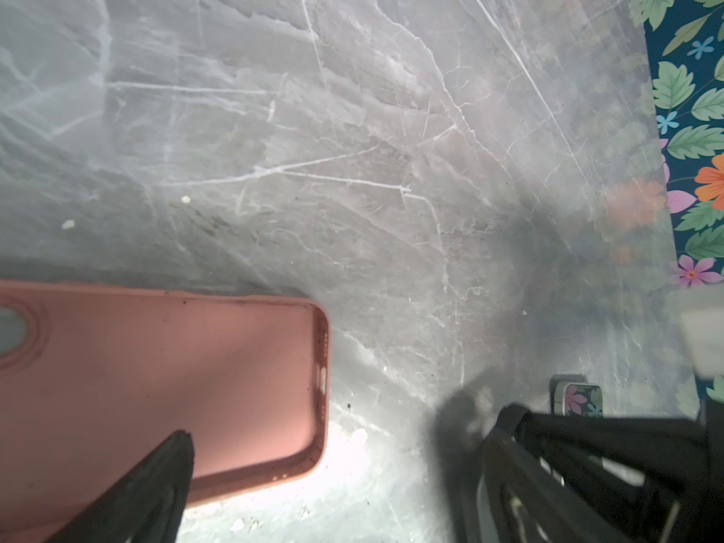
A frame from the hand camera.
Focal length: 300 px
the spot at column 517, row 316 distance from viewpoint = 0.25 m
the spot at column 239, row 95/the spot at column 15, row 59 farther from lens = the spot at column 239, row 95
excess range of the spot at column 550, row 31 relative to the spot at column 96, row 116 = 0.23 m
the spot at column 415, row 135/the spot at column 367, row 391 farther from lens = the spot at column 415, row 135
